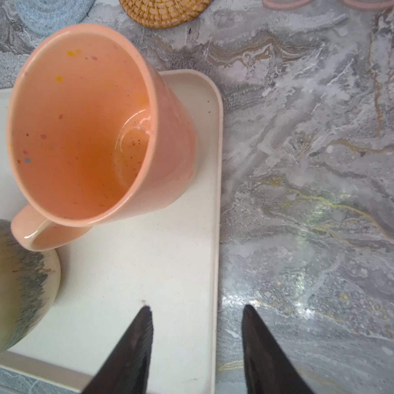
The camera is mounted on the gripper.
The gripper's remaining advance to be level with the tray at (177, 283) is 7.7cm.
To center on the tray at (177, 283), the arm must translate left.
